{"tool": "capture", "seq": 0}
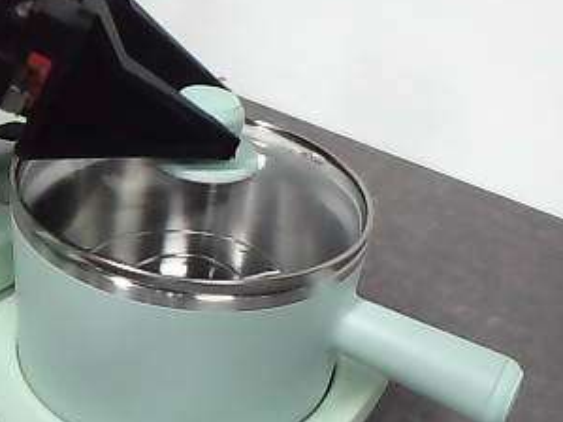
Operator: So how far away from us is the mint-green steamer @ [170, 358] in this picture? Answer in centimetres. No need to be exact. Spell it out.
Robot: thirty-three centimetres
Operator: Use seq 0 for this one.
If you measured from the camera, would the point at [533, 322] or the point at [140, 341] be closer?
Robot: the point at [140, 341]
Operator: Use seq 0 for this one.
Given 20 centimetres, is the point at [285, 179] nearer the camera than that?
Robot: nope
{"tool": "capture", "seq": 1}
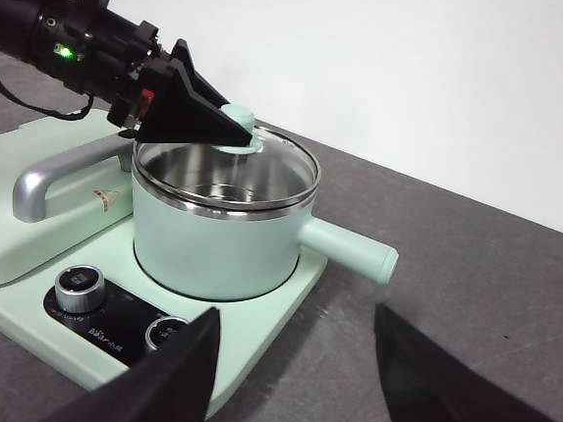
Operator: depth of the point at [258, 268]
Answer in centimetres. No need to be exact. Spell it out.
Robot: thirty-six centimetres
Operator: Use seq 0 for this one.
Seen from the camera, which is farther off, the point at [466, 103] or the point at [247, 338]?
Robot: the point at [466, 103]
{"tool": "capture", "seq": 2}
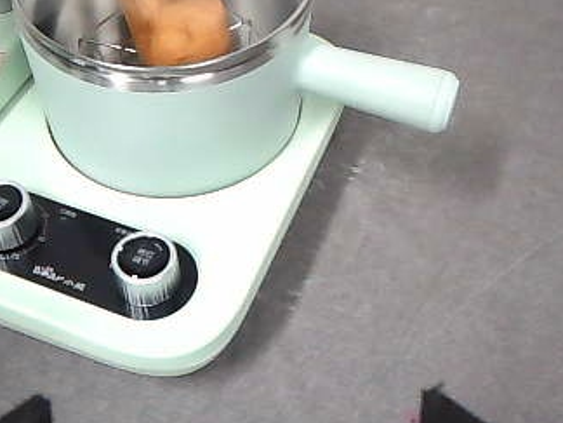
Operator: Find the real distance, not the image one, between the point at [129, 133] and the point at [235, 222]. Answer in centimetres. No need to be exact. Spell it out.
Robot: seven centimetres
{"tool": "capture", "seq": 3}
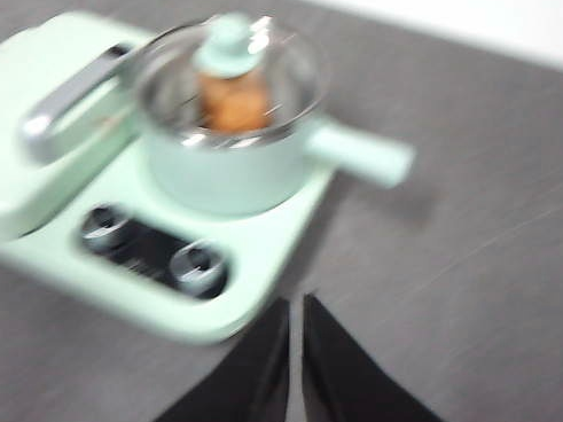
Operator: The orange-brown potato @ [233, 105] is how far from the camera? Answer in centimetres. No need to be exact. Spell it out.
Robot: forty-one centimetres
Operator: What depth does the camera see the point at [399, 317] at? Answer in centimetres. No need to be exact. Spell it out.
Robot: forty-five centimetres
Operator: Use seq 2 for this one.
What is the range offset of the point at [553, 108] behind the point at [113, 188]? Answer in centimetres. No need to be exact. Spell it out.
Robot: thirteen centimetres
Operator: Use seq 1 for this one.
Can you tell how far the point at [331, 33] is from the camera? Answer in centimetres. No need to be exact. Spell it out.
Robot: seventy-one centimetres
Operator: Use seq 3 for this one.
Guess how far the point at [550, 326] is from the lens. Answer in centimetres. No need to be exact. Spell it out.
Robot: forty-five centimetres
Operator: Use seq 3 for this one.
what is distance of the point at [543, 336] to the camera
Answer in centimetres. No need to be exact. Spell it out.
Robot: forty-four centimetres
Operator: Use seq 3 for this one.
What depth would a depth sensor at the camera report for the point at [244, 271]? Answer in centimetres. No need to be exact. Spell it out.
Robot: forty centimetres
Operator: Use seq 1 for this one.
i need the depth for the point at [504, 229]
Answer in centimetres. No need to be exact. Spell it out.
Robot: sixty-four centimetres
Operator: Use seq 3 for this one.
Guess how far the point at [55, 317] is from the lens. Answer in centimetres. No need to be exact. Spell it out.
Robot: forty-three centimetres
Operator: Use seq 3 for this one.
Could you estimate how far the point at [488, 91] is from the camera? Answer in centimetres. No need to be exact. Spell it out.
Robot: sixty-six centimetres
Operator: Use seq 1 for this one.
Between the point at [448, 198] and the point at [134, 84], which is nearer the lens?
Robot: the point at [134, 84]
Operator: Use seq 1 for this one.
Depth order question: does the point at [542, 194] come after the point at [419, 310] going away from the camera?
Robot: yep
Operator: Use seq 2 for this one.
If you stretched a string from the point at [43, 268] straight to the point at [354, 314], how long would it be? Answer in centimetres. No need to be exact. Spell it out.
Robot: eighteen centimetres
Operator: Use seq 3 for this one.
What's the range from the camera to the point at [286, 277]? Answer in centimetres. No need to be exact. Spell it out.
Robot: forty-seven centimetres
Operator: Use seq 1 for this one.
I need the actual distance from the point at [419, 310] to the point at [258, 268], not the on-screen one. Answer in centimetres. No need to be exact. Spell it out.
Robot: twenty-one centimetres
